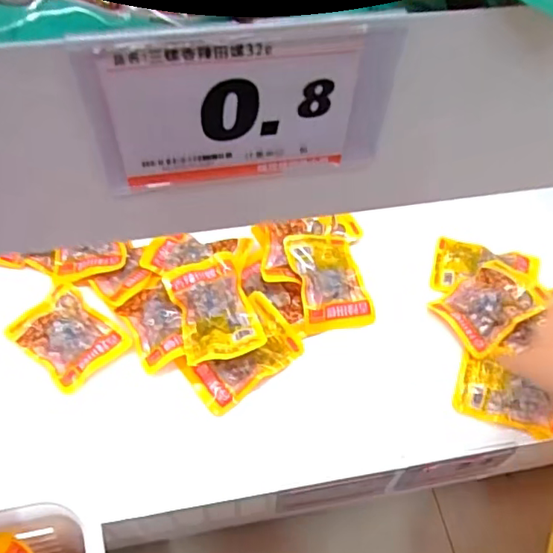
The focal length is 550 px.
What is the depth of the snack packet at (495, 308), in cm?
60.2
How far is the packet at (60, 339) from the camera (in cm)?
58.3
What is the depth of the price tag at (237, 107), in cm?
18.7
